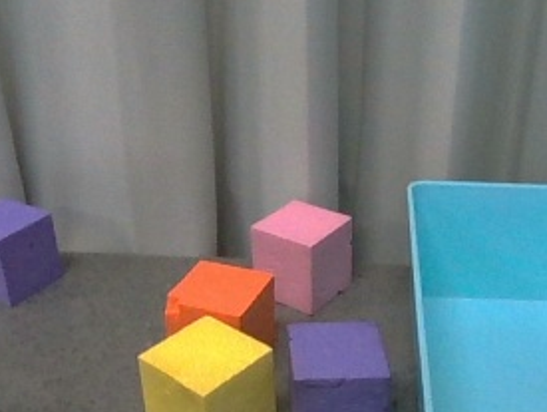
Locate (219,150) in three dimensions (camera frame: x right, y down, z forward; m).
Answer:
(-0.048, -0.049, 0.720)

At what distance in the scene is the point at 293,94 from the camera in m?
0.66

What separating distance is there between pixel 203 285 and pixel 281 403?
3.83 inches

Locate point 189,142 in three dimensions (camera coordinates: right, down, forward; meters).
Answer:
(-0.071, -0.053, 0.685)

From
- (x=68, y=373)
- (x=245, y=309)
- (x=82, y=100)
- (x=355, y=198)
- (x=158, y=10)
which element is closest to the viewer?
(x=245, y=309)

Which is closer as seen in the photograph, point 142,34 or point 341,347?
point 341,347

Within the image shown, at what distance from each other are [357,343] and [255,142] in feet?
0.85

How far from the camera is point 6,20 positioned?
26.40 inches

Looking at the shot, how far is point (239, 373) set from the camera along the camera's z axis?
1.518 feet

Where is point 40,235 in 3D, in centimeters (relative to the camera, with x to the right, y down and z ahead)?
(-19.3, 2.6, 66.4)

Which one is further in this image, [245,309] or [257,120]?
[257,120]

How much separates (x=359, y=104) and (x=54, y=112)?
26.2 cm

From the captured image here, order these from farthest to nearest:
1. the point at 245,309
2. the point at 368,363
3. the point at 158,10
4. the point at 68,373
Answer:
the point at 158,10
the point at 68,373
the point at 245,309
the point at 368,363

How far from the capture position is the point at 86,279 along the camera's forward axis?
687mm

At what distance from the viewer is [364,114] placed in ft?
2.29

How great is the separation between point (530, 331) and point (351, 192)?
0.21m

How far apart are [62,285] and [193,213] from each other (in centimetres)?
13.0

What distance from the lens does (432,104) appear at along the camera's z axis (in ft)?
2.20

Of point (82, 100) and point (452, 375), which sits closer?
point (452, 375)

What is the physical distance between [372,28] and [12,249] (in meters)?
0.34

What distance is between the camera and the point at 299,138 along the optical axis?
2.196 feet

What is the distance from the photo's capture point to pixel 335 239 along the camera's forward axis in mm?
639

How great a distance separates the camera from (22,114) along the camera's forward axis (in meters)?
0.70
